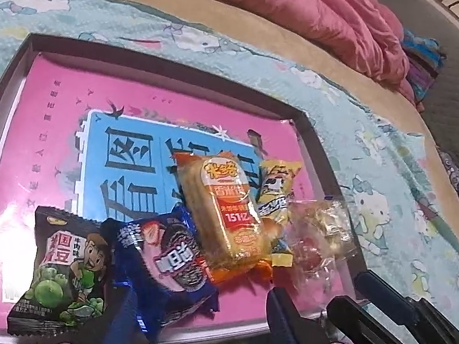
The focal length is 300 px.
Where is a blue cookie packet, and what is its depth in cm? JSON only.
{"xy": [169, 262], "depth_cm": 15.0}
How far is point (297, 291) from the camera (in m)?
0.203
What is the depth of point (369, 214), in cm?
34.3
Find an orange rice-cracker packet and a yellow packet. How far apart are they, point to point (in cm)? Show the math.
Orange rice-cracker packet: pixel (227, 214), depth ≈ 19.1 cm
Yellow packet: pixel (274, 190), depth ≈ 23.2 cm
Difference across the image ≈ 4.6 cm
Depth difference = 23.2 - 19.1 = 4.1 cm
Distance = sqrt(difference across the image^2 + depth difference^2) = sqrt(4.6^2 + 4.1^2) = 6.2 cm
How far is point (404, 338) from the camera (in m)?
0.264
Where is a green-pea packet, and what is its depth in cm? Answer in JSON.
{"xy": [61, 271], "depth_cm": 12.2}
